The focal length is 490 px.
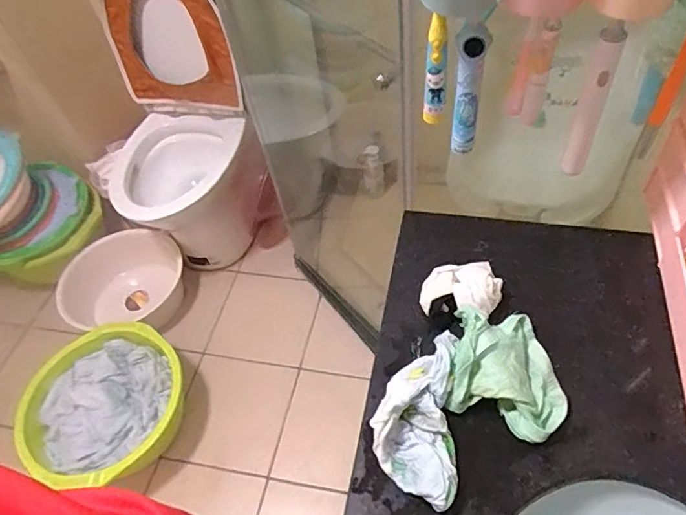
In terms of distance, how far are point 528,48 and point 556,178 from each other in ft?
3.50

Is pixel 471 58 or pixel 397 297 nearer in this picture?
pixel 471 58

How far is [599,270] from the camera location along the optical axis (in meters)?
0.59

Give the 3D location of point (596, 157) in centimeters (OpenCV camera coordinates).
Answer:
(72.9, -28.7, 138.0)

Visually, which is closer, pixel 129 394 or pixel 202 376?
pixel 129 394

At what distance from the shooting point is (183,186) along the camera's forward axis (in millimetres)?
1712

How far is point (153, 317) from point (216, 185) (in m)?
0.56

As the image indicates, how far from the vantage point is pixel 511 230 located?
65.0 centimetres

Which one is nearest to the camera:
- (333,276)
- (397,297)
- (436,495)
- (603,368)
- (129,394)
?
(436,495)

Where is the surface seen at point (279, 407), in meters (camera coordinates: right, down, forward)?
(-0.176, 0.420, 1.396)

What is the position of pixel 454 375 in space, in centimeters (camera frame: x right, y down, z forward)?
(11.4, 11.9, 49.4)

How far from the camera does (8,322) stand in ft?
5.70

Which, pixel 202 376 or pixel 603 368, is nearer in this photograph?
pixel 603 368

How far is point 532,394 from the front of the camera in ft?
1.64

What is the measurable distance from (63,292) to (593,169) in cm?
176.3

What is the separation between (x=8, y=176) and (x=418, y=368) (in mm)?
1501

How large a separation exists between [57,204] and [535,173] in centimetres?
147.0

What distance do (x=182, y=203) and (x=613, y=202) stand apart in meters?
1.27

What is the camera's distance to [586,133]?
1.717ft

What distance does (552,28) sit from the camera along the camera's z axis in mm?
449

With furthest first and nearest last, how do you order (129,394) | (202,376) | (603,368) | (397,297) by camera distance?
(202,376) → (129,394) → (397,297) → (603,368)

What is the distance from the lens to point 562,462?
1.545 feet

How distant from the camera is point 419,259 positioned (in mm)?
631
